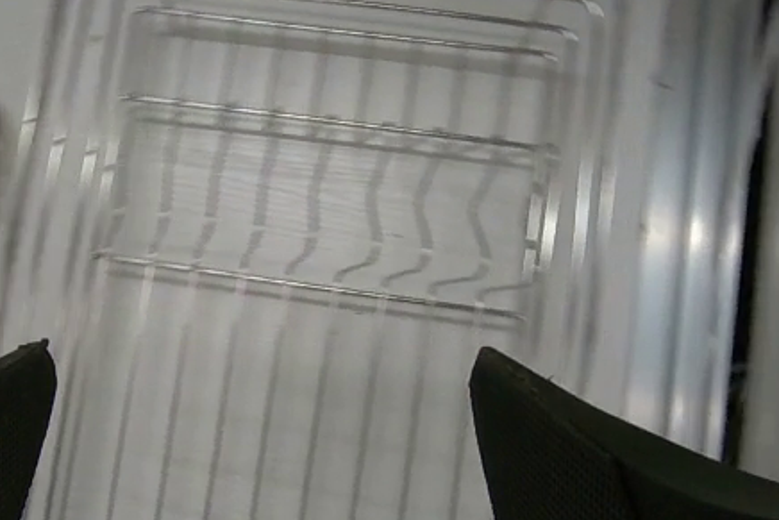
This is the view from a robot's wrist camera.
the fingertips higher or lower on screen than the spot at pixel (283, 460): higher
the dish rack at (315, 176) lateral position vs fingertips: 2 cm right
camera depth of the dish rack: 47 cm
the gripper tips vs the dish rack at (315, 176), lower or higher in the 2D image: lower
